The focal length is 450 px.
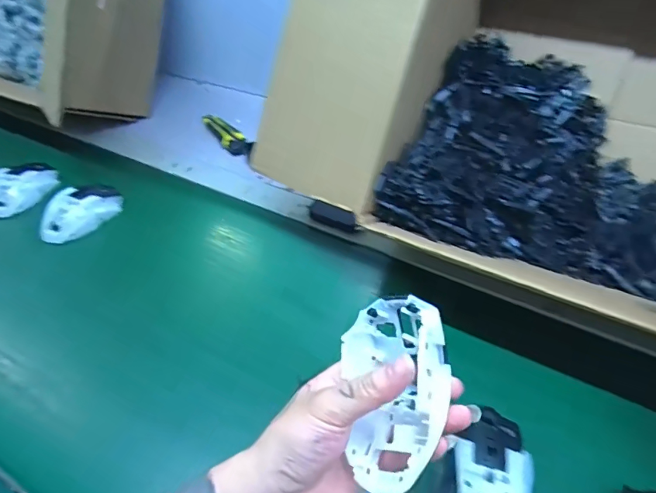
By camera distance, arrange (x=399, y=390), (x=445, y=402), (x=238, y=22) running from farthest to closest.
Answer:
1. (x=238, y=22)
2. (x=445, y=402)
3. (x=399, y=390)

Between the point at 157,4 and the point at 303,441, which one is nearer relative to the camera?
the point at 303,441

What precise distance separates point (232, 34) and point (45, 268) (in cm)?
61.7

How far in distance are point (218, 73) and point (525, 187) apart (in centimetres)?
75.9

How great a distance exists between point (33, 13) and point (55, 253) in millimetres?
460

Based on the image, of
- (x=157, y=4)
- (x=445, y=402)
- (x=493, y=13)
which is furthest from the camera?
(x=157, y=4)

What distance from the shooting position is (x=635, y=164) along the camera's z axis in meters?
0.538

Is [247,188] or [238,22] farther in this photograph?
[238,22]

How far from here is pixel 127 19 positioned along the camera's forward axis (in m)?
0.766

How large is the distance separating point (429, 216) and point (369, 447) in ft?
0.775

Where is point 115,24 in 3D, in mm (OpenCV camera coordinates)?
(-358, -372, 752)

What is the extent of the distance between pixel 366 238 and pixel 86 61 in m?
0.545

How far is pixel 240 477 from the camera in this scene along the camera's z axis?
0.261 metres

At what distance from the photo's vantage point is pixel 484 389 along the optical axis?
451 mm

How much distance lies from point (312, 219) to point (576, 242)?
1.054ft

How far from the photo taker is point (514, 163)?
0.470 meters

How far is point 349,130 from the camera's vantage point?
2.633ft

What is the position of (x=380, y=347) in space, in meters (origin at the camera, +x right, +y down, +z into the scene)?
(0.036, 0.070, 0.310)

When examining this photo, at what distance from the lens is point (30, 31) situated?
2.710 feet

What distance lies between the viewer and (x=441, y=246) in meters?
0.430

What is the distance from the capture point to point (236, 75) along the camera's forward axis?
1032 millimetres

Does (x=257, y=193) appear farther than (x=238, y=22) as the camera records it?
No

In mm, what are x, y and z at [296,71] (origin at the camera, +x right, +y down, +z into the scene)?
(-49, -267, 685)
